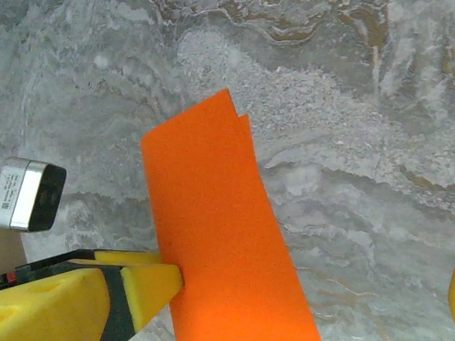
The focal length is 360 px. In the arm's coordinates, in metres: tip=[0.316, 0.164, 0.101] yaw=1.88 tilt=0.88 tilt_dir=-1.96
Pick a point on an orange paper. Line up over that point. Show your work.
Orange paper: at (242, 315)
Going straight down, the gripper lands at: (410, 238)
Offset right in the image ≈ -0.106 m
Offset up in the image ≈ -0.057 m
Image right, in the arm's axes = (cos(yaw), sin(yaw)) = (cos(1.88), sin(1.88)) = (-0.304, 0.953)
Image up, in the arm's axes = (-sin(yaw), cos(yaw)) = (-0.953, -0.304)
Move = offset right × image right + offset up × image up = -0.106 × (-0.304, 0.953) + (-0.057) × (-0.953, -0.304) = (0.087, -0.084) m
New position = tip + move = (0.316, 0.164) + (0.087, -0.084) = (0.403, 0.080) m
Length of the move = √(0.087² + (-0.084)²) = 0.121 m
Already lined up (within 0.02 m)? 0.121 ≥ 0.02, so no
